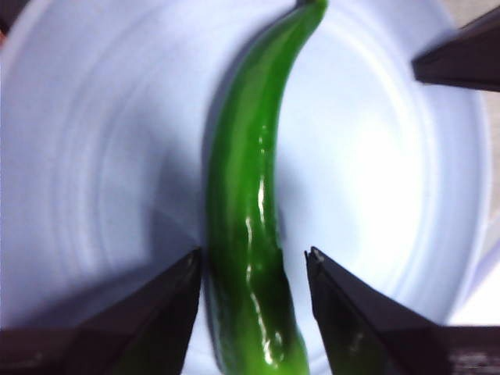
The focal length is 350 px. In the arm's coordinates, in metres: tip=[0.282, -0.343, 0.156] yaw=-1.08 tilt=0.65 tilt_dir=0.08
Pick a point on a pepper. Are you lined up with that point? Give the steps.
Pepper: at (246, 219)
Spot straight below the gripper: (255, 259)
Error right in the picture: about -0.008 m
Error up in the picture: about 0.013 m
Picture right, in the arm's axes = (cos(yaw), sin(yaw)) = (cos(-1.08), sin(-1.08)) = (0.471, -0.882)
Picture up, in the arm's axes = (-sin(yaw), cos(yaw)) = (0.882, 0.471)
Move = error right * picture right + error up * picture up = -0.008 * (0.471, -0.882) + 0.013 * (0.882, 0.471) = (0.008, 0.013) m
New position = tip + move = (0.282, -0.343) + (0.008, 0.013) = (0.290, -0.330) m
Distance to move = sqrt(0.008^2 + 0.013^2) = 0.015 m
Lined up (within 0.02 m)? 0.015 < 0.02, so yes
